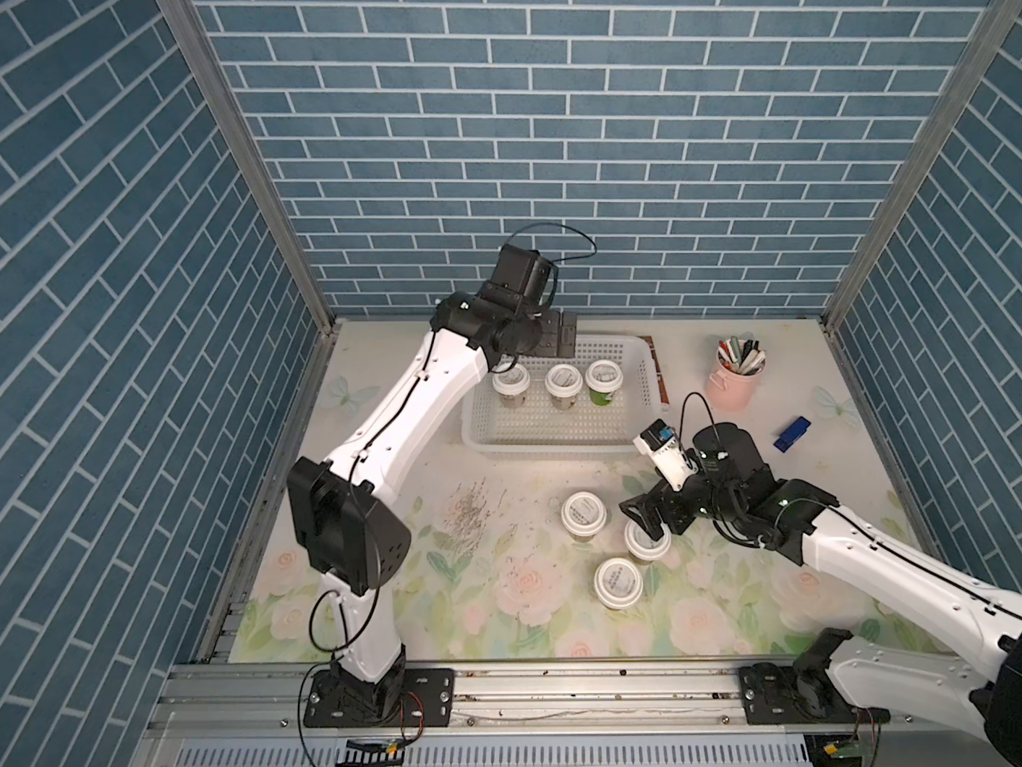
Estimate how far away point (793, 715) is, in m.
0.734
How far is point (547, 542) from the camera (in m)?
0.899
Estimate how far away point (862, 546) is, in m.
0.523
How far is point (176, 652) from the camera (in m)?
0.786
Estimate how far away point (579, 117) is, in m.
0.910
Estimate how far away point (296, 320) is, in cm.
115.8
